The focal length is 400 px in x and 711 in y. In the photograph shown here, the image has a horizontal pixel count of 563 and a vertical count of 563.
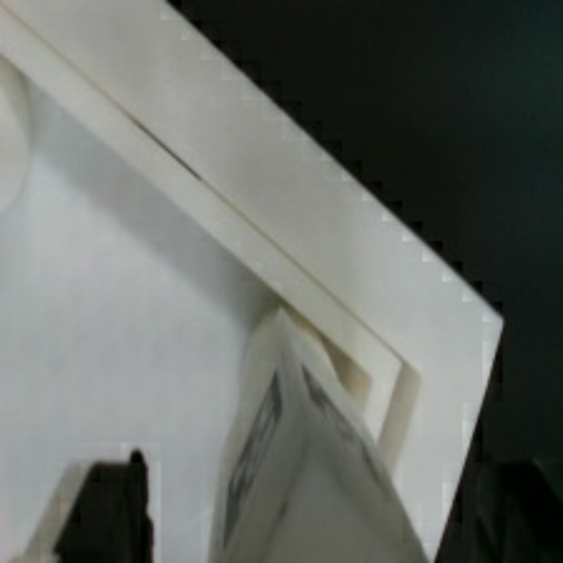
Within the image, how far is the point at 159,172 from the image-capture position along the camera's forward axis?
11.2cm

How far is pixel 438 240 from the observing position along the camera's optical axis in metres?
0.148

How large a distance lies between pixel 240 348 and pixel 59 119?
0.241 feet

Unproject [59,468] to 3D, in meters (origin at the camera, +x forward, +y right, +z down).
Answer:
(0.140, -0.080, 0.038)

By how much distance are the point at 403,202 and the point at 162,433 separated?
9.9cm

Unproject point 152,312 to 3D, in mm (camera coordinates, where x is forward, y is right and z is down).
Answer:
(139, -47, 7)

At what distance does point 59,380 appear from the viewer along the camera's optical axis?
13.8cm

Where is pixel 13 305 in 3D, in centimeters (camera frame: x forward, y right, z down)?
(13.5, -9.2, 0.5)

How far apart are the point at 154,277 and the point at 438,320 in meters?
0.094

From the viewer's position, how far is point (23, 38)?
0.358 feet

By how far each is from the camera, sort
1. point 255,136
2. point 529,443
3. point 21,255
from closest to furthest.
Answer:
point 255,136, point 21,255, point 529,443

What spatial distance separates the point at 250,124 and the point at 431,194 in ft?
0.238

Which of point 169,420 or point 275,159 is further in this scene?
point 169,420

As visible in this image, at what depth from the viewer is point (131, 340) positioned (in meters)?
0.139

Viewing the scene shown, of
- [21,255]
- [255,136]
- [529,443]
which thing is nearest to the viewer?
[255,136]

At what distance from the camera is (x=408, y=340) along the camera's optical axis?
4.75 inches

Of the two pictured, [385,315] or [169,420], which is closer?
[385,315]

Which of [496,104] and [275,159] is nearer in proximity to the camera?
[275,159]

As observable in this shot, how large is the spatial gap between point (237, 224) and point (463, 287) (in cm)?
6.9

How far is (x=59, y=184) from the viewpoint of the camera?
0.438 ft

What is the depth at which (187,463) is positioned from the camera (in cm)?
14.3

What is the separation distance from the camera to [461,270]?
0.150 m
